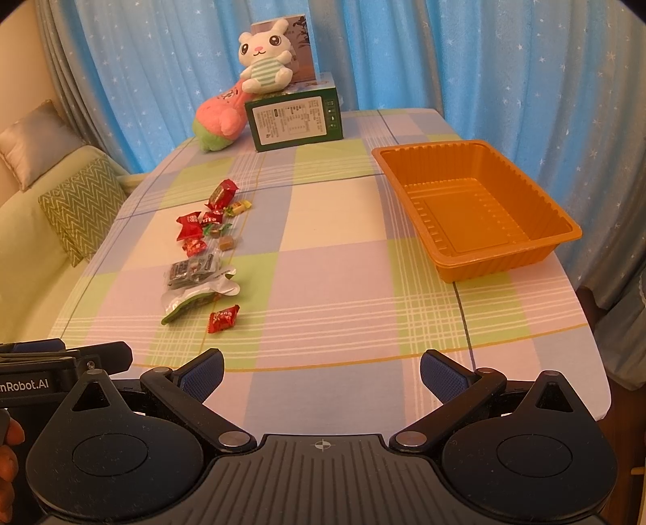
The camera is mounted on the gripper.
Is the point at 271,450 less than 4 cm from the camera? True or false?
False.

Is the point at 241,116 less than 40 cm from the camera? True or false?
False.

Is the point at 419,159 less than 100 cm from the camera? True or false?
True.

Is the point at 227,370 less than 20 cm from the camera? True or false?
False.

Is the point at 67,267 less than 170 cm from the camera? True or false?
True.

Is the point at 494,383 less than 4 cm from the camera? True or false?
False.

